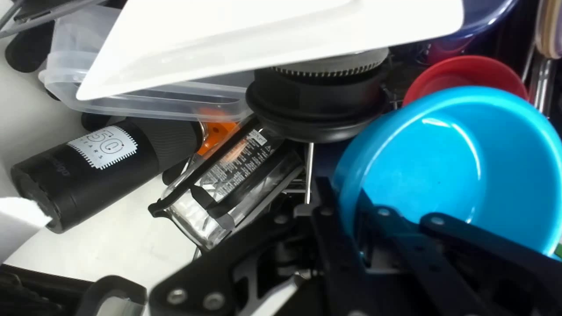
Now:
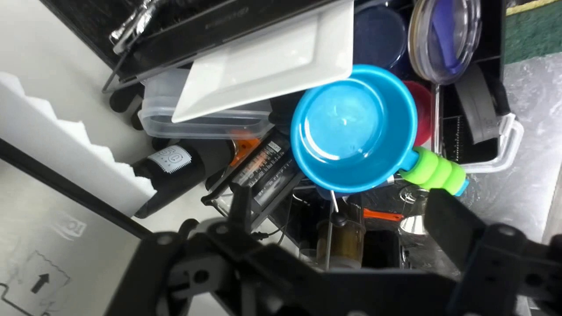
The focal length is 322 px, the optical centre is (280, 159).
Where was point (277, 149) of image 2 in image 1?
[262, 141]
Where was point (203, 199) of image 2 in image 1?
[151, 207]
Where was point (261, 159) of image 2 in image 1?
[237, 153]
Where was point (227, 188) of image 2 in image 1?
[188, 193]
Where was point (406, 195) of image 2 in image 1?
hidden
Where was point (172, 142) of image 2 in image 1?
[114, 120]
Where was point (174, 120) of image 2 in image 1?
[83, 94]
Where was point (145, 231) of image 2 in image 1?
[21, 295]
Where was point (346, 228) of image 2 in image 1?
hidden
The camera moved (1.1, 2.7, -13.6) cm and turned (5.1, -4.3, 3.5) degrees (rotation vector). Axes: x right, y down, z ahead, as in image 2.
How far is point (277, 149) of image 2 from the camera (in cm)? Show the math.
Match in image 1: (262, 141)
Lens distortion: small
Without the rotation = (262, 141) rotated by (-5.1, 4.3, -3.5) degrees = (286, 170)
Parallax in y = 170 - 149 = 21 px
Pixels from centre = 170 - 159 = 11 px
Depth = (focal length * move down - pixels from centre * move ahead) / parallax = (322 * 2.7 - 11 * (-13.6)) / 21 = (869.4 - (-149.6)) / 21 = 1019 / 21 = 48.5 cm
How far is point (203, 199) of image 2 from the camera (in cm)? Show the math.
Match in image 1: (151, 207)
Lens distortion: small
Without the rotation = (151, 207) rotated by (-5.1, 4.3, -3.5) degrees = (180, 242)
Parallax in y = 242 - 199 = 43 px
Pixels from centre = 242 - 159 = 83 px
Depth = (focal length * move down - pixels from centre * move ahead) / parallax = (322 * 2.7 - 83 * (-13.6)) / 43 = (869.4 - (-1128.8)) / 43 = 1998.2 / 43 = 46.5 cm
